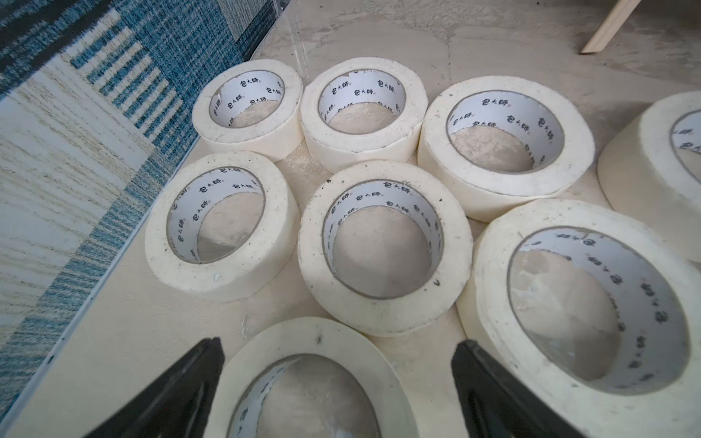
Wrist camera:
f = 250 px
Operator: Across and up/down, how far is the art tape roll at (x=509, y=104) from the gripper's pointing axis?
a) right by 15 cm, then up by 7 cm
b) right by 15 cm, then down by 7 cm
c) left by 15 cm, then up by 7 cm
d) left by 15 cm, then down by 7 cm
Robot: a) right by 15 cm, then up by 7 cm
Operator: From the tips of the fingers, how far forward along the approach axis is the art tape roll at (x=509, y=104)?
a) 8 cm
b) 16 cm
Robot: b) 16 cm
